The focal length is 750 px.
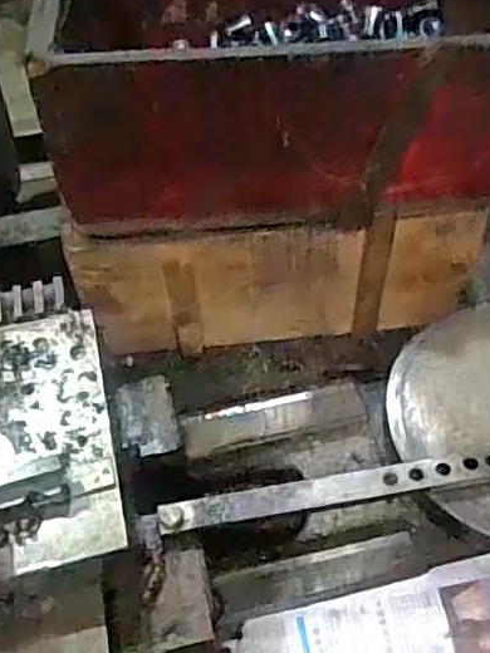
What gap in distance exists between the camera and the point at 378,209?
0.600 meters

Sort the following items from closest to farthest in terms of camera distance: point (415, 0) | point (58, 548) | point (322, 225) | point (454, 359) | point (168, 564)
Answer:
point (58, 548) < point (168, 564) < point (454, 359) < point (322, 225) < point (415, 0)

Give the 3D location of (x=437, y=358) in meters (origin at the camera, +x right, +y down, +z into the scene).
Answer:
(0.141, 0.023, 0.550)

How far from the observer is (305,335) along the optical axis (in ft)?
2.405

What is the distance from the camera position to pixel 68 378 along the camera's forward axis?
493 mm

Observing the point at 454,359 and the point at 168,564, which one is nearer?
the point at 168,564

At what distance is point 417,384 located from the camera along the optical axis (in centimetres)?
53.8

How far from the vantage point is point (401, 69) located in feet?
1.615

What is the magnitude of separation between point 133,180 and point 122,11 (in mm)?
223

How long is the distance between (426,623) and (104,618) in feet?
0.798

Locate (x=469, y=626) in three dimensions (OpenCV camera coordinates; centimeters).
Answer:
(16.4, 21.9, 54.6)

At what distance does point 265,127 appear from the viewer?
1.771ft

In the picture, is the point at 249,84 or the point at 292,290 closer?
the point at 249,84

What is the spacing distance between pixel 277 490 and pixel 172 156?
0.256 metres

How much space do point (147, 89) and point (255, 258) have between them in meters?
0.183

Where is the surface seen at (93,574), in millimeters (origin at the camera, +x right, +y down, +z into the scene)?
(-90, 147, 444)

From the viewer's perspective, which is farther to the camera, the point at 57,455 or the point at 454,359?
the point at 454,359

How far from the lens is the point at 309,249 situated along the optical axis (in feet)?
2.097

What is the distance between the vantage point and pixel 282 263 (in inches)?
25.72

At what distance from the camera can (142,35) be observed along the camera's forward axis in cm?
71.9

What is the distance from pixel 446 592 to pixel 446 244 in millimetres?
286

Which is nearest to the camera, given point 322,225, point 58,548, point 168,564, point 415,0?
point 58,548

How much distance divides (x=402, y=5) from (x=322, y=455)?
1.393ft
